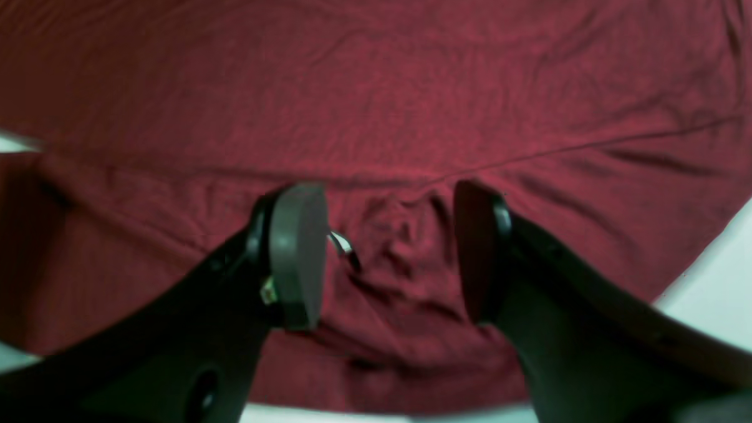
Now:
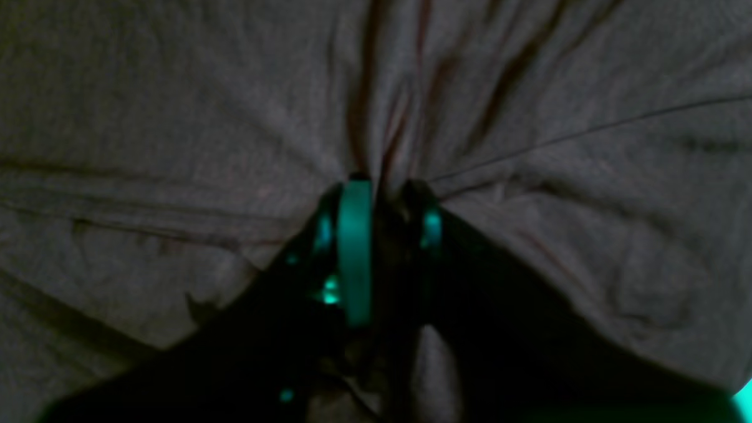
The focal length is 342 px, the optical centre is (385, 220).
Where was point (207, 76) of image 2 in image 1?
[282, 171]
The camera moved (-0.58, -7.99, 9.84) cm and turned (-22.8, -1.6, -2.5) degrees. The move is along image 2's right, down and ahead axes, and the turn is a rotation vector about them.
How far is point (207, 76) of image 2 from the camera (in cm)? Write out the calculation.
In image 1: (282, 171)
Lens distortion: small
With the camera's turn undone = (282, 171) rotated by (22.8, 1.6, 2.5) degrees = (283, 11)
Shift in x = 283 - 207 = 76 px
Pixels from centre = 283 - 385 = -102 px
Depth = (focal length × move right - pixels from centre × move ahead) / shift = (342 × (-0.58) - (-102) × 9.84) / 76 = (-198.36 - (-1003.68)) / 76 = 805.32 / 76 = 10.6 cm
